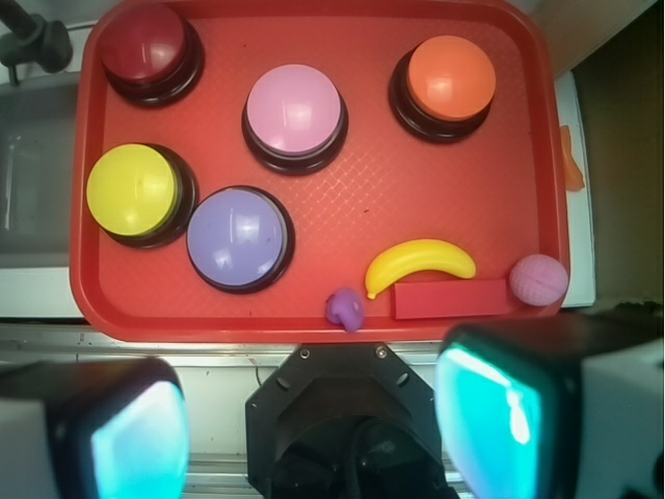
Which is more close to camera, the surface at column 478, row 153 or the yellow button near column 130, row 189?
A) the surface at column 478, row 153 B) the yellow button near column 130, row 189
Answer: B
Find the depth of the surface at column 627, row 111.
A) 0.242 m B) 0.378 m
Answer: A
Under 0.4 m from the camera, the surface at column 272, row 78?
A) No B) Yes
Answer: B
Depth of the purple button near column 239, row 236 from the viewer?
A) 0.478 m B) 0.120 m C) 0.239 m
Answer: C
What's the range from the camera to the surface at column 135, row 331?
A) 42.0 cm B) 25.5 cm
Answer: B
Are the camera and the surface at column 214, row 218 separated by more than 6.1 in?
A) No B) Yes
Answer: B
